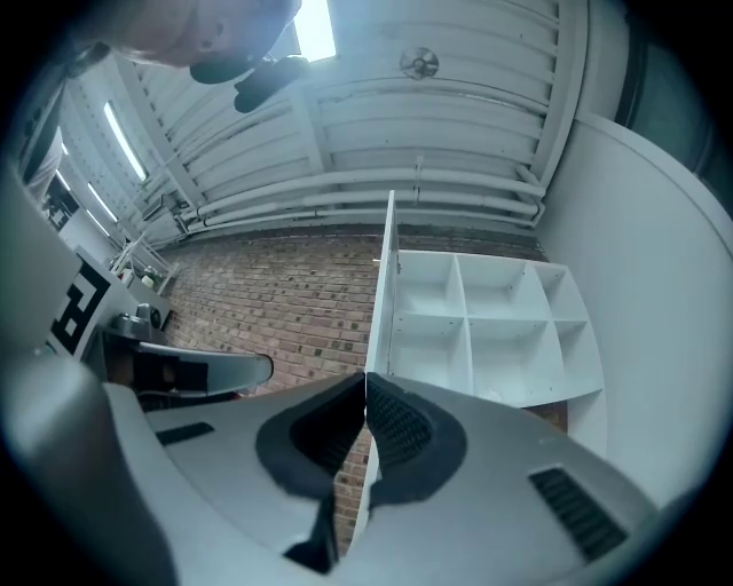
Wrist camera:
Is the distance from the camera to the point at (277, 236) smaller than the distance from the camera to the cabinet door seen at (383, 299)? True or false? false
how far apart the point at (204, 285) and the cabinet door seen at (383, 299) 182.2 centimeters
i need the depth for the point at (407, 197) 110.8 centimeters
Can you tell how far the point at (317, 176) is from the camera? 108.5 centimeters
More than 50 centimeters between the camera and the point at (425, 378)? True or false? true
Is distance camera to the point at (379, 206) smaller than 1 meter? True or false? false
